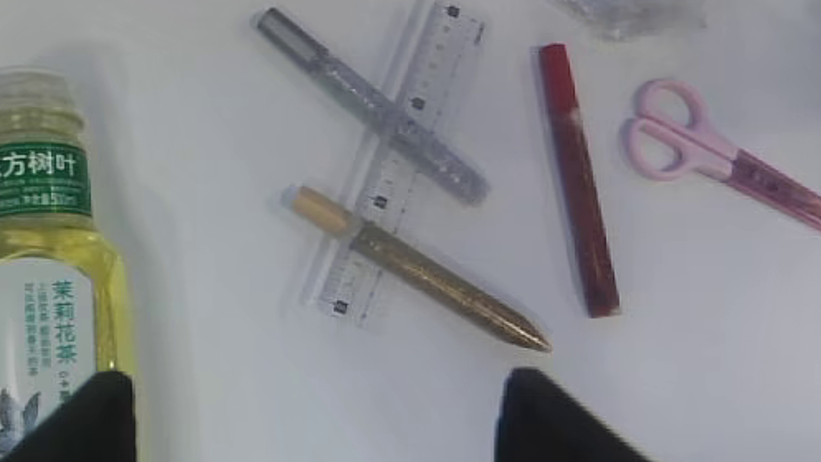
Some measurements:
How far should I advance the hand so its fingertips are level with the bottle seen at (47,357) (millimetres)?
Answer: 136
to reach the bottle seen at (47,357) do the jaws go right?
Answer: No
